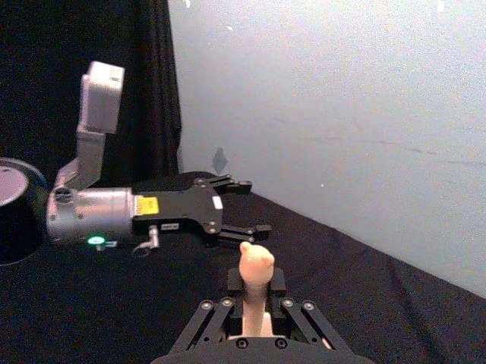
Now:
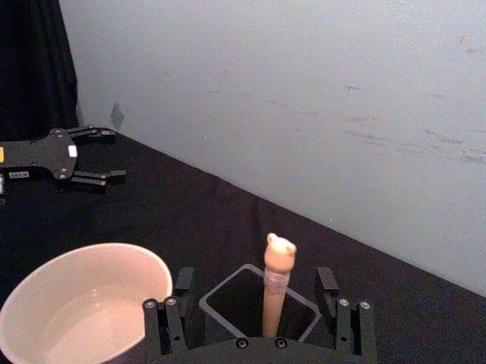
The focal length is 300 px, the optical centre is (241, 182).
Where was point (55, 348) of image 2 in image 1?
out of view
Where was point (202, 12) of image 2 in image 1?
[329, 59]
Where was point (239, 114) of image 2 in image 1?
[368, 162]
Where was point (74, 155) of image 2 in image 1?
[220, 207]
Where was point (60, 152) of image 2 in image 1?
[206, 204]
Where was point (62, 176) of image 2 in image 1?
[212, 230]
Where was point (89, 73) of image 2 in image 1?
[194, 119]
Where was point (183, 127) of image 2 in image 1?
[294, 173]
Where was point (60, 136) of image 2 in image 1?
[203, 186]
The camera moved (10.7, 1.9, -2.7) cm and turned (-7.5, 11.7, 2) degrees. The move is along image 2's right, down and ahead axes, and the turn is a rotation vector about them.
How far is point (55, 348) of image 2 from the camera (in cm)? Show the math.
Same point in image 1: out of view, so can't triangulate
Depth by eye ≈ 26.2 cm
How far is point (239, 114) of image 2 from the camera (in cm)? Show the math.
Same point in image 1: (368, 162)
Lens distortion: small
With the camera's turn undone = (368, 162) rotated by (7.5, -11.7, -2) degrees = (301, 121)
Disparity in x = 301 - 239 = 62 px
Pixels from centre = 301 - 241 = 60 px
Depth = (focal length · move right - pixels from centre · move ahead) / disparity = (300 · 10.7 - 60 · (-2.7)) / 62 = (3210 - (-162)) / 62 = 3372 / 62 = 54.4 cm
